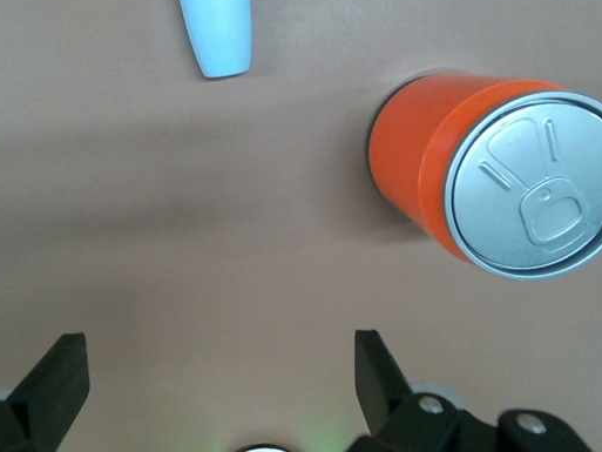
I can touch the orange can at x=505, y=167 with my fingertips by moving 22 cm right, 4 cm up and 21 cm forward.
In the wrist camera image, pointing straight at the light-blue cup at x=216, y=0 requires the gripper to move up.
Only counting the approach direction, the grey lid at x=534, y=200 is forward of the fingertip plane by 22 cm.
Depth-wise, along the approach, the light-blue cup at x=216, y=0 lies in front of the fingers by 32 cm.
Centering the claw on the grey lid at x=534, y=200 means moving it 25 cm right and 1 cm up.
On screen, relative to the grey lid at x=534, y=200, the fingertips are lower.
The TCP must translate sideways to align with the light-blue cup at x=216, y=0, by 2 cm left.
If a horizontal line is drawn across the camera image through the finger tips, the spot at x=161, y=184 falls above it.
